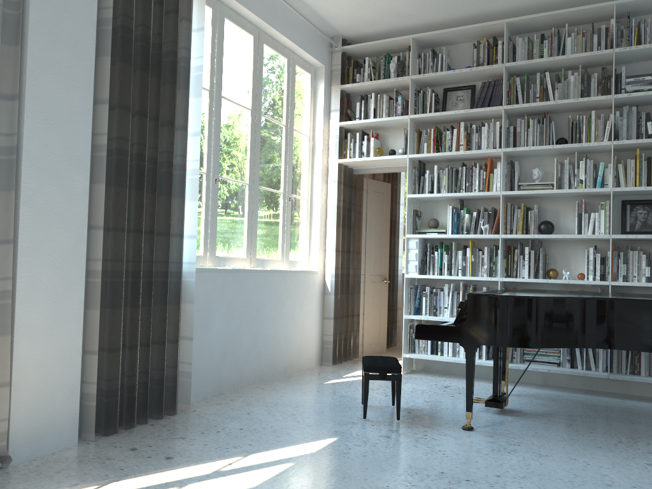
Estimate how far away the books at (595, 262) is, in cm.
464.4
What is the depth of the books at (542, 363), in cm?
480.1
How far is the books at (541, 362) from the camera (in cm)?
480.1
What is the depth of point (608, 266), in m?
4.609
